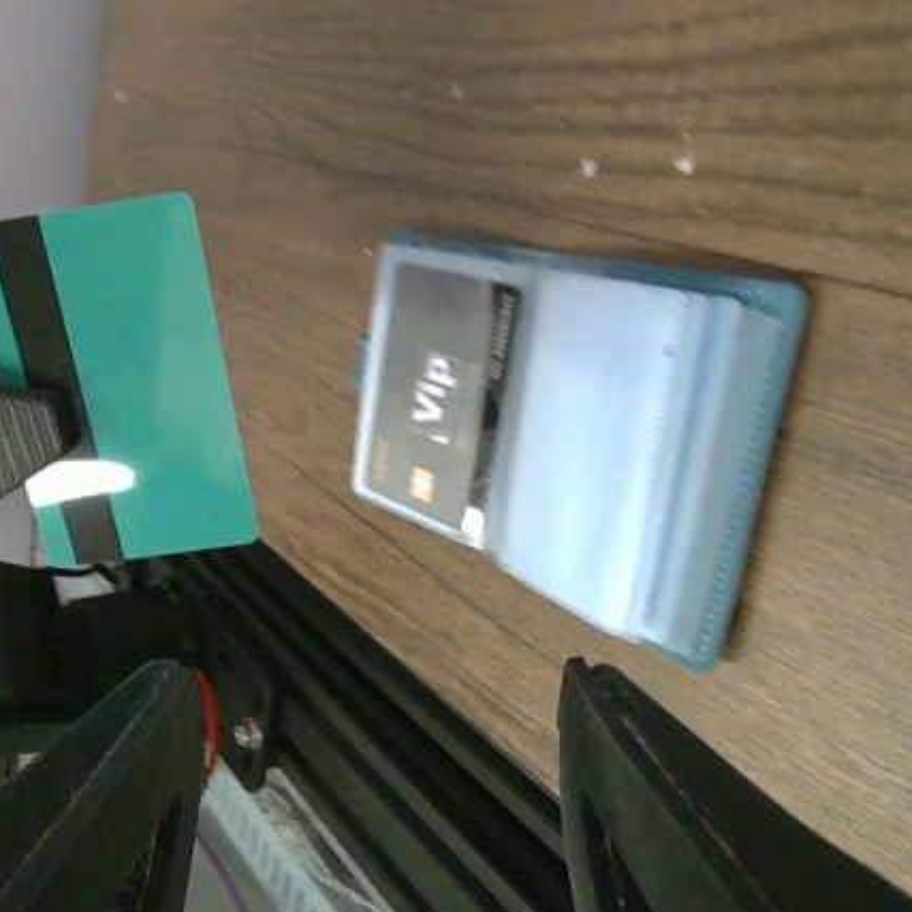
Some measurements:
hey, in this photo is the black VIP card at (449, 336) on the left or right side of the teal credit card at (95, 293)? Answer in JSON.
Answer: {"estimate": "right"}
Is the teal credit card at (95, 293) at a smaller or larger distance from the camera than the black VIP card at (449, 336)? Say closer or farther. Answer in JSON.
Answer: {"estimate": "closer"}
